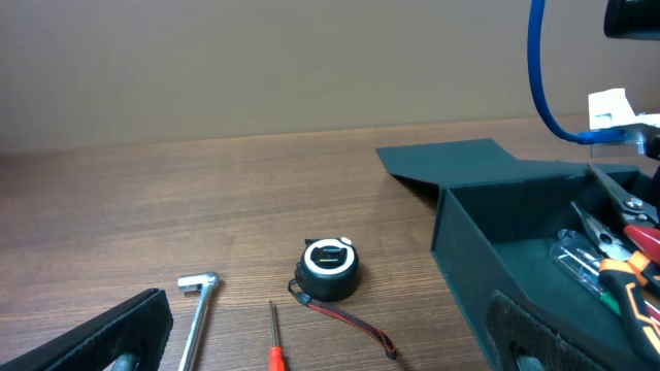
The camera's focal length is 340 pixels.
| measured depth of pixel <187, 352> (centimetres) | 25.4 |
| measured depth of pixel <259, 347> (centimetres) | 26.3 |
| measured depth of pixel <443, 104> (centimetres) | 61.6 |
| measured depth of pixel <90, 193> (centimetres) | 47.0 |
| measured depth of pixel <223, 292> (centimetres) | 31.2 |
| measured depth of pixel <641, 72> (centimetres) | 61.6 |
